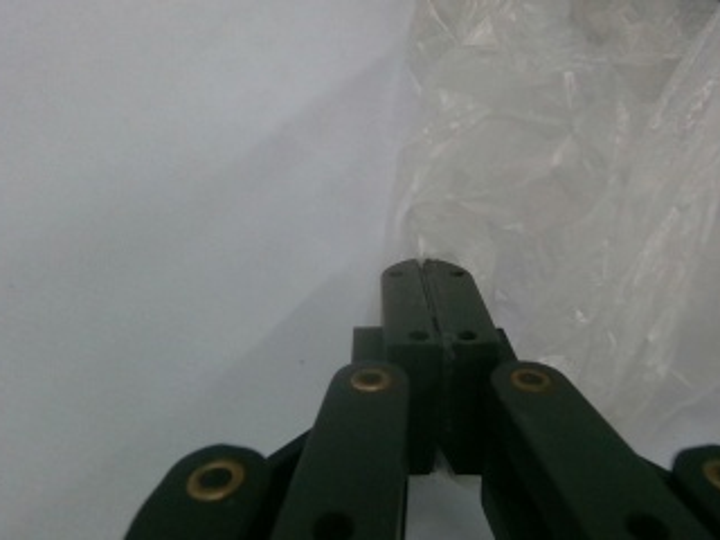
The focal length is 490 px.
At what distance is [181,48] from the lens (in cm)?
16.5

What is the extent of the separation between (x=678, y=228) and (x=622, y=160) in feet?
0.09

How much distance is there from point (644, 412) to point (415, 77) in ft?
0.42

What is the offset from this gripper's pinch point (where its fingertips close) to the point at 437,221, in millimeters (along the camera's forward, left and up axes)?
(23, -8, 21)

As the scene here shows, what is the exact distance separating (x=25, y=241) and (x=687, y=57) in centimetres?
21.9

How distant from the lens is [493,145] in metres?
0.16

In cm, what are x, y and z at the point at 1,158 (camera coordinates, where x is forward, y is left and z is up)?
(13.5, 9.7, 3.0)

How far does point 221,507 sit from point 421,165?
0.12m

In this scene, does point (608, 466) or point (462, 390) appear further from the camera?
point (462, 390)

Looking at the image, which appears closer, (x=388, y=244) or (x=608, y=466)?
(x=608, y=466)

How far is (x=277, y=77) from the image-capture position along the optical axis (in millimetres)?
163

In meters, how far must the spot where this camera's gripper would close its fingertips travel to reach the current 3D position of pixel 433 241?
0.03

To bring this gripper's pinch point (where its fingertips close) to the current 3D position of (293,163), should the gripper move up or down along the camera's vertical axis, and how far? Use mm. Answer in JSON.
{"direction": "up", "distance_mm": 39}

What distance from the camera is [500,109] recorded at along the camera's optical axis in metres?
0.16

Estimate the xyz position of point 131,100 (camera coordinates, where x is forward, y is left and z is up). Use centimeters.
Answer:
(15.1, 7.0, 5.2)

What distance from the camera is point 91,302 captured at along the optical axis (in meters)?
0.12

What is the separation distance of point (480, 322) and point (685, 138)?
0.432 ft

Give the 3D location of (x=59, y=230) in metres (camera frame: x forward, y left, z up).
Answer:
(0.125, 0.076, 0.010)

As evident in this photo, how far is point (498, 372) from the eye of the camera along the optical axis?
74 millimetres

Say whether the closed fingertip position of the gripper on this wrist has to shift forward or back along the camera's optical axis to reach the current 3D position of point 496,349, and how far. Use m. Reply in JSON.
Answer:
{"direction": "back", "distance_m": 0.034}

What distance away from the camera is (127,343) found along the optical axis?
11.4cm

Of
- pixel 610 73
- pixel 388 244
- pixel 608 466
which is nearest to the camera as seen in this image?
pixel 608 466

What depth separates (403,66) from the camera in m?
0.17

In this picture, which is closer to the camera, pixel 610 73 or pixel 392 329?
pixel 392 329

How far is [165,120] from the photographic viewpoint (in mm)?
148

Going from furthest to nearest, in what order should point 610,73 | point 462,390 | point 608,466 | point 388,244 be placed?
1. point 610,73
2. point 388,244
3. point 462,390
4. point 608,466

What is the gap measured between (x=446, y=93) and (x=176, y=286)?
0.11m
